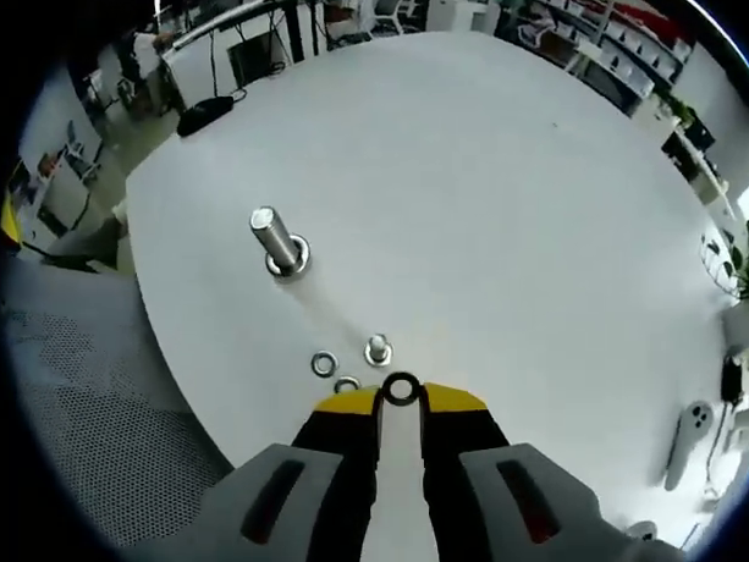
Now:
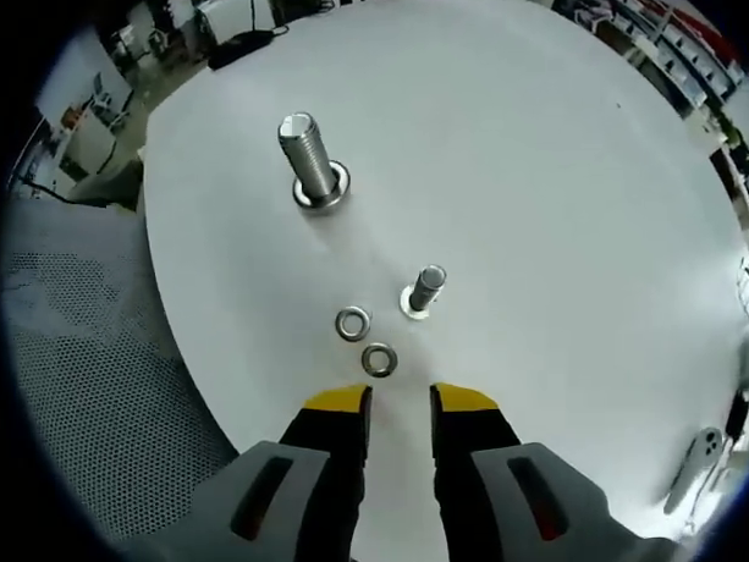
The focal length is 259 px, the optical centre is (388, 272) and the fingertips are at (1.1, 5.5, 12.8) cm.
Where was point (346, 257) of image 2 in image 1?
[314, 313]
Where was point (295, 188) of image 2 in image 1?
[267, 261]
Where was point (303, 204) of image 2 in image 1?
[275, 273]
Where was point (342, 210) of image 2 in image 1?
[307, 274]
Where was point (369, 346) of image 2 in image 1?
[340, 379]
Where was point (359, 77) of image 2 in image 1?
[311, 143]
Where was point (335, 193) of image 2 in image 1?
[300, 262]
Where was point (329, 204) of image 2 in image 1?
[296, 272]
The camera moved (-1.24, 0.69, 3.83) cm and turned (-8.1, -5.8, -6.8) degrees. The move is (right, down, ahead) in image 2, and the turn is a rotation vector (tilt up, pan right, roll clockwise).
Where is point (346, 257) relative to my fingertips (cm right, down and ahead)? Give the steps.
Match in image 1: (314, 313)
Lens distortion: too large to triangulate
Depth by eye ≈ 15.3 cm
Right of the camera = (x - centre x) × depth / focal length = (346 - 388) × 15.3 / 259 = -2.5 cm
Down from the camera = (y - centre y) × depth / focal length = (257 - 272) × 15.3 / 259 = -0.9 cm
Offset = (right, down, depth) - fingertips = (-2.5, -0.9, 15.3) - (1.1, 5.5, 12.8) = (-3.6, -6.4, 2.5) cm
Would the fingertips close on that exact spot? no
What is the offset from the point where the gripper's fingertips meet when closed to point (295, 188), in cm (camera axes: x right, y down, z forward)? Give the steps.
Match in image 1: (267, 261)
Lens distortion: too large to triangulate
Depth by eye ≈ 15.1 cm
Right of the camera ≈ -6.0 cm
Down from the camera ≈ -5.4 cm
Offset = (right, down, depth) - fingertips = (-6.0, -5.4, 15.1) - (1.1, 5.5, 12.8) = (-7.1, -10.9, 2.3) cm
Would the fingertips close on that exact spot? no
